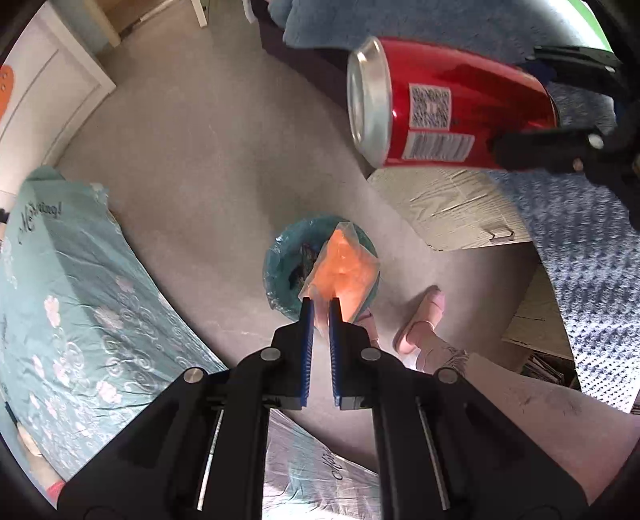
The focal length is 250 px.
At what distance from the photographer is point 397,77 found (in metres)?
0.067

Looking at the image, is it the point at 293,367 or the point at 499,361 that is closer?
the point at 293,367

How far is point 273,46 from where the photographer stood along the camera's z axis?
0.766m

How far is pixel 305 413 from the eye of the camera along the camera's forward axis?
29.43 inches

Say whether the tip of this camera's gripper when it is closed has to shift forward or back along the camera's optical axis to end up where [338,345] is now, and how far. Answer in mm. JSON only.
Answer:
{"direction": "back", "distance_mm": 45}

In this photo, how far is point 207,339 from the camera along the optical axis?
722mm

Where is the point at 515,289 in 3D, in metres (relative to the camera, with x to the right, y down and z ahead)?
(0.894, 0.182, 0.866)

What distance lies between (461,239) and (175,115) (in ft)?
3.662

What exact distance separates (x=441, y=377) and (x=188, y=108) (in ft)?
3.594

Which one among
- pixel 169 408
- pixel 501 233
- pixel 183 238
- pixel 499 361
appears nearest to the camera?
pixel 169 408

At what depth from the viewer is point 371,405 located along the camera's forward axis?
66 millimetres

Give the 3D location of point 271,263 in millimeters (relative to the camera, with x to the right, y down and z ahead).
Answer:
(-104, 28, 508)

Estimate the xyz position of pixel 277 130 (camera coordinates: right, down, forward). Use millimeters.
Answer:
(-157, -425, 795)

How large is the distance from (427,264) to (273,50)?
42.62 inches

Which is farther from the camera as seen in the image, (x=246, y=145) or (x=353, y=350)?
(x=246, y=145)

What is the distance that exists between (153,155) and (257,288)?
0.661 metres

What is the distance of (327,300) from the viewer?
127mm

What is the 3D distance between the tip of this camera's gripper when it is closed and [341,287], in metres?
0.019

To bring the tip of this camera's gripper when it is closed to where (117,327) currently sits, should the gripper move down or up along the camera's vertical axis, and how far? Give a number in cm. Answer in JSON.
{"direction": "down", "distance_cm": 12.8}

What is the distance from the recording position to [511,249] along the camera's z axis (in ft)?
2.852

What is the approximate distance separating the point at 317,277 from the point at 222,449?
0.105 metres

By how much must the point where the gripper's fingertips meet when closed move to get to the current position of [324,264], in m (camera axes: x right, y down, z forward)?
(0.002, -0.027, 0.010)

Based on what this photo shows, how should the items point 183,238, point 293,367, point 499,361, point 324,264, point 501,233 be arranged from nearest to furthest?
point 293,367 → point 324,264 → point 501,233 → point 183,238 → point 499,361

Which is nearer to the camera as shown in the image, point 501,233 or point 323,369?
point 501,233

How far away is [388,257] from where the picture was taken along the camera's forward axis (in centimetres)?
80.8

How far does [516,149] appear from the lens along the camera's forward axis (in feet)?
0.230
